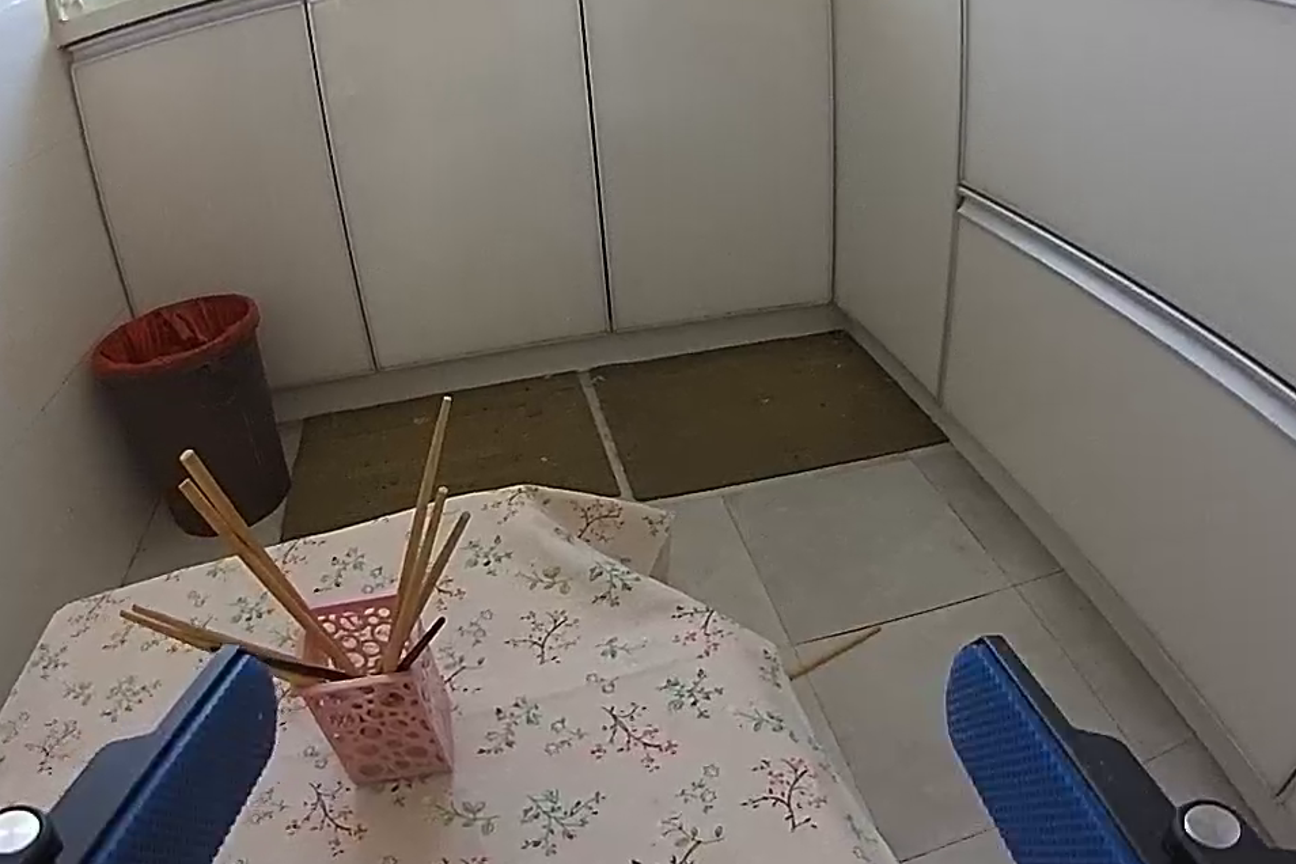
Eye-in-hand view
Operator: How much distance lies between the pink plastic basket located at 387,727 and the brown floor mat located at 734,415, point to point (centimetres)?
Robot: Roughly 95.6 cm.
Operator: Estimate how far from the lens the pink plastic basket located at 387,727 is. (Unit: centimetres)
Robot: Roughly 46.9 cm.
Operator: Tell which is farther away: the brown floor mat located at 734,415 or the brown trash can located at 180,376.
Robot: The brown floor mat.
